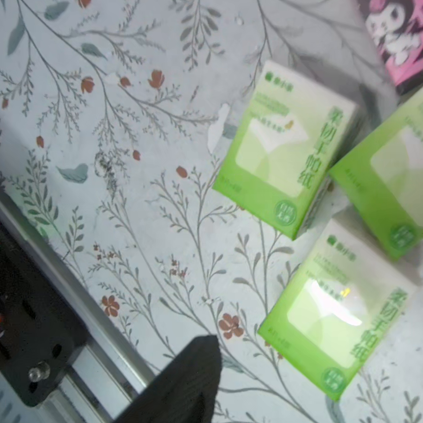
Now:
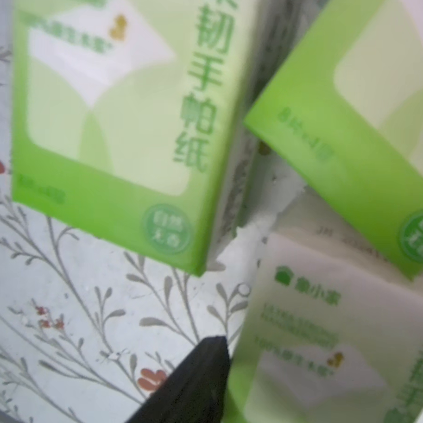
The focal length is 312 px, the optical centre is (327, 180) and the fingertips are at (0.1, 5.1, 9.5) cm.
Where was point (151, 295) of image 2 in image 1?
[245, 263]
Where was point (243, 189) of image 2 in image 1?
[317, 205]
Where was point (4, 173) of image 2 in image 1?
[186, 178]
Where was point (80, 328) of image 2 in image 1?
[194, 278]
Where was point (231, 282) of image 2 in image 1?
[295, 261]
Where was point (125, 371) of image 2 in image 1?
[213, 314]
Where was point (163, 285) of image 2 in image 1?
[254, 257]
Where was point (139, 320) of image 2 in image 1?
[233, 278]
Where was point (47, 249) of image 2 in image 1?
[193, 224]
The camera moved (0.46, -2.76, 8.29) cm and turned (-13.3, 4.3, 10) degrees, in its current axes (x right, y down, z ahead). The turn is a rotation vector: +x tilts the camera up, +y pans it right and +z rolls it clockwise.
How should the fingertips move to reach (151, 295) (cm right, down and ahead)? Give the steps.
Same point in image 1: (245, 263)
Lens distortion: small
With the camera's turn undone = (245, 263) rotated by (13.3, -4.3, -10) degrees = (232, 205)
Parallax in y = 205 − 295 = -90 px
Pixels from centre = 205 − 180 = 25 px
Depth = (focal length × move down − pixels from centre × move ahead) ÷ parallax = (312 × (-2.76) − 25 × 8.29) ÷ (-90) = (-861.12 − 207.25) ÷ (-90) = -1068.37 ÷ (-90) = 11.9 cm
Right of the camera ≈ -6.7 cm
Down from the camera ≈ 4.1 cm
Offset = (right, down, depth) − fingertips = (-6.7, 4.1, 11.9) − (0.1, 5.1, 9.5) = (-6.8, -1.0, 2.4) cm
If I closed now, would that point be between the fingertips? no
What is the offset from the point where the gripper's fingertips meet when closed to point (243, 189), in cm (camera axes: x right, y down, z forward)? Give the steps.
Same point in image 1: (317, 205)
Lens distortion: small
With the camera's turn undone = (317, 205) rotated by (13.3, -4.3, -10) degrees = (291, 136)
Parallax in y = 136 − 189 = -53 px
Pixels from centre = 136 − 180 = -44 px
Depth = (focal length × move down − pixels from centre × move ahead) ÷ parallax = (312 × (-2.76) − (-44) × 8.29) ÷ (-53) = (-861.12 − (-364.76)) ÷ (-53) = -496.36 ÷ (-53) = 9.4 cm
Right of the camera = (x − centre x) × depth ÷ focal length = (243 − 327) × 9.4 ÷ 312 = -2.5 cm
Down from the camera = (y − centre y) × depth ÷ focal length = (189 − 180) × 9.4 ÷ 312 = 0.3 cm
Offset = (right, down, depth) − fingertips = (-2.5, 0.3, 9.4) − (0.1, 5.1, 9.5) = (-2.6, -4.8, -0.1) cm
If I closed now, would that point be between the fingertips? no
